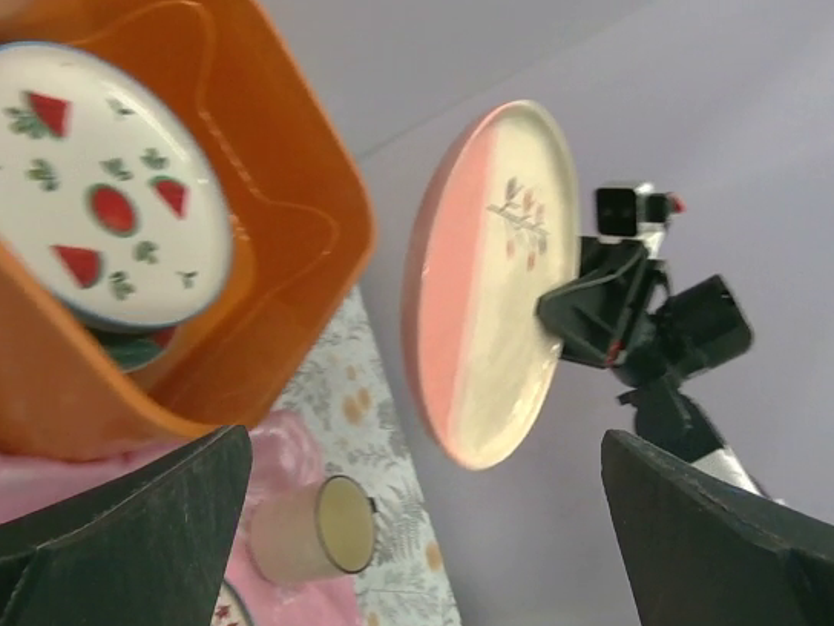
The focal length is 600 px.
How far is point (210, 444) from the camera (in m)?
0.127
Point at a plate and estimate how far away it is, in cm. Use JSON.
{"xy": [494, 237], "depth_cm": 32.9}
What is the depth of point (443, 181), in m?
0.278
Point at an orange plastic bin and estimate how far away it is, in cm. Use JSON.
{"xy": [37, 390], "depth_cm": 30.5}
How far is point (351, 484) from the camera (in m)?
0.566
